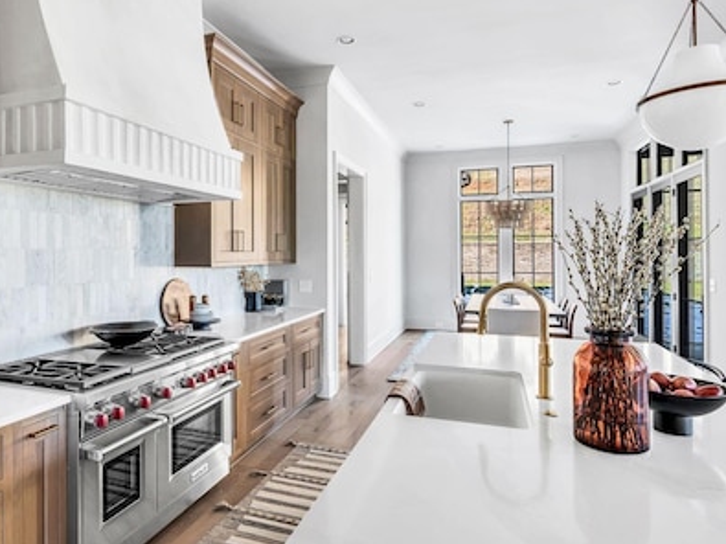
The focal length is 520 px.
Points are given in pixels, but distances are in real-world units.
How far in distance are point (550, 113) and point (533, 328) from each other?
2.87 m

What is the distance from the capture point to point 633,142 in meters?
7.59

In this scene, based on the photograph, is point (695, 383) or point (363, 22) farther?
point (363, 22)

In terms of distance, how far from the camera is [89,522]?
1956 millimetres

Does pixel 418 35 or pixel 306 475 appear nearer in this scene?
pixel 306 475

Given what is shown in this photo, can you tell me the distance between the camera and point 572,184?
8.62 metres

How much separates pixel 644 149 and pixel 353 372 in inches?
196

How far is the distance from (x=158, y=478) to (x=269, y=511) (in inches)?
26.0

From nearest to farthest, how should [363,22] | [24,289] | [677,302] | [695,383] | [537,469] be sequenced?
[537,469], [695,383], [24,289], [363,22], [677,302]

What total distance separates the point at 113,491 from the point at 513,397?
168cm

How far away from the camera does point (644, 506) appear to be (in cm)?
109

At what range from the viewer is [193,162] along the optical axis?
2.61 m

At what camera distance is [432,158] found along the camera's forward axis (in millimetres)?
9151

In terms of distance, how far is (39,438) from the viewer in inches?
69.4

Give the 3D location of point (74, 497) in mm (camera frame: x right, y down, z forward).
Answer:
(-1115, 867, 1906)

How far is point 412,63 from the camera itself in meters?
4.76

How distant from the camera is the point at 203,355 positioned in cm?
274

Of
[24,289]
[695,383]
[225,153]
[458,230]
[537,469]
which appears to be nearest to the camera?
[537,469]

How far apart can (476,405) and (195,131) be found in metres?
1.89

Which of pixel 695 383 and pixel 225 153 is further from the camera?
pixel 225 153

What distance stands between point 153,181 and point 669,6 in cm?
365

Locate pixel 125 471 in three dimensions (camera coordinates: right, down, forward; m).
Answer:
(-1.03, 0.86, 2.17)

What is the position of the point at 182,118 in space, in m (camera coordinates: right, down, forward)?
(-0.92, -0.78, 2.54)
